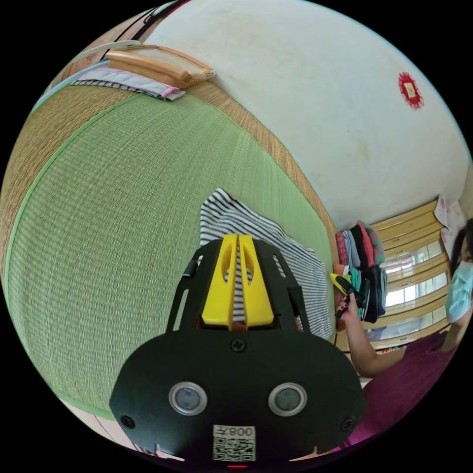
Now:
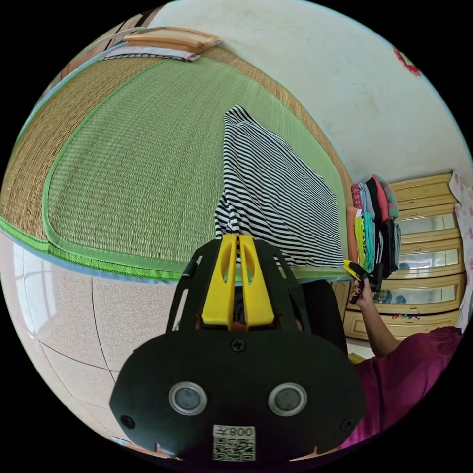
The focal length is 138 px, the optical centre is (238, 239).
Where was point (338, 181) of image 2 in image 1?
[324, 238]
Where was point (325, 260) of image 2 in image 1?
hidden
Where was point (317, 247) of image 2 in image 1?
hidden
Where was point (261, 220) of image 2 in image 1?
hidden
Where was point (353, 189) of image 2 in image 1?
[338, 238]
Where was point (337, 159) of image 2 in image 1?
[323, 211]
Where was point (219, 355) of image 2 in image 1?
on the gripper
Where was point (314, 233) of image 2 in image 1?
hidden
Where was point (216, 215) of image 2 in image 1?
hidden
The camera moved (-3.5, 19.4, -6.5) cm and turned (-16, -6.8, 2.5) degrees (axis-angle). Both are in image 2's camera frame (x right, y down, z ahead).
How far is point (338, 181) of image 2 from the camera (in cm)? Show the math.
In image 1: (324, 238)
Lens distortion: too large to triangulate
Depth by eye ≈ 97.1 cm
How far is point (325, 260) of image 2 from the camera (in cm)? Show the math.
In image 1: hidden, so can't triangulate
Depth by eye ≈ 58.2 cm
